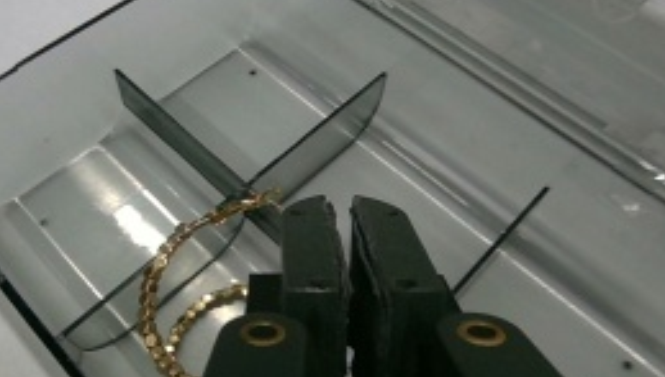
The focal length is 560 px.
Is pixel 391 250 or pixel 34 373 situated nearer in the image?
pixel 391 250

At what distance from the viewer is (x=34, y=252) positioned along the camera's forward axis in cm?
16.1

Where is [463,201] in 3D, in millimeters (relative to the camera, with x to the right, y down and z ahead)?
(41, 4, 180)

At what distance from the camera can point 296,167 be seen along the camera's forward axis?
16.7 cm

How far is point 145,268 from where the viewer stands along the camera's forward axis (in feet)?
0.52

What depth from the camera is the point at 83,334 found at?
149 mm

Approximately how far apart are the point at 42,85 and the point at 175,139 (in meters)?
0.04

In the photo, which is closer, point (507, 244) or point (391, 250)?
point (391, 250)

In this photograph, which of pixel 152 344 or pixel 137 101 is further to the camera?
pixel 137 101

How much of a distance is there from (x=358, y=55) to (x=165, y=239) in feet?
0.28

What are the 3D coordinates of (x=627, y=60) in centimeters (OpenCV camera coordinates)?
(11.1, -4.8, 22.1)

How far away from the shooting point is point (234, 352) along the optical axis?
6.4 cm

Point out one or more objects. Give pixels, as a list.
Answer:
- gold chain (152,303)

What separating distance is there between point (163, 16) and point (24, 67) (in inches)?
1.80

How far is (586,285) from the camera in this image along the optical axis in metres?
0.17

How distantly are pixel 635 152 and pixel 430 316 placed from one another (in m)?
0.10

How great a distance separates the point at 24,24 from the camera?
21.1 centimetres

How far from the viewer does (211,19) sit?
189 mm
